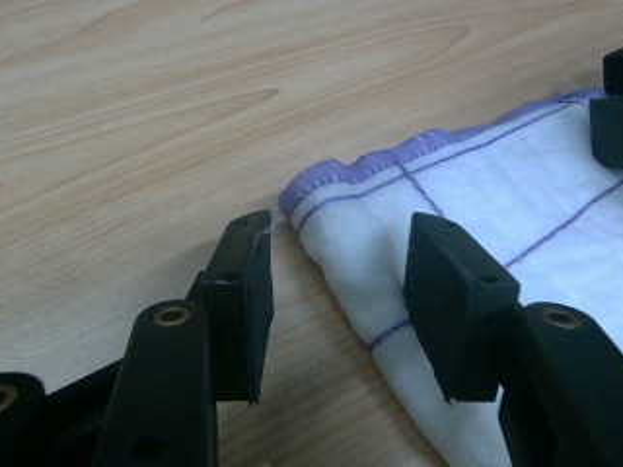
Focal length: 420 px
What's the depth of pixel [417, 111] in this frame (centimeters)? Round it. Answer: 16 centimeters
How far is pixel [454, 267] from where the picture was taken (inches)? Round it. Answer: 3 inches
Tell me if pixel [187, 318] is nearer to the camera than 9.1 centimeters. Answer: yep
